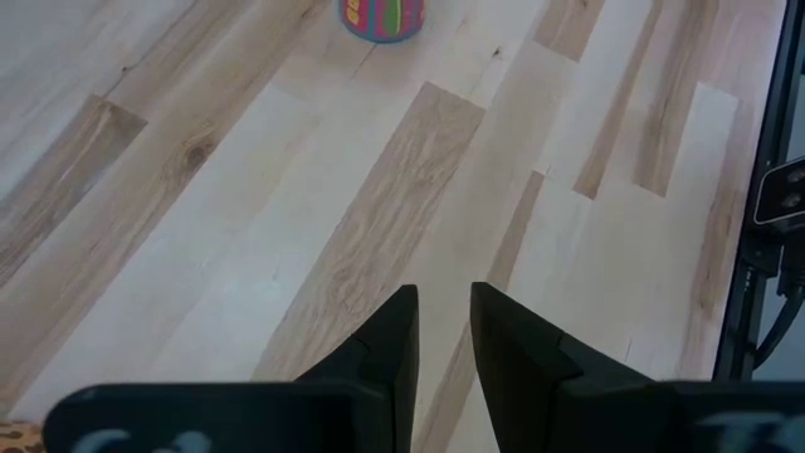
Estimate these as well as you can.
Does the small can appear on the right-hand side relative to the gripper?
Answer:
No.
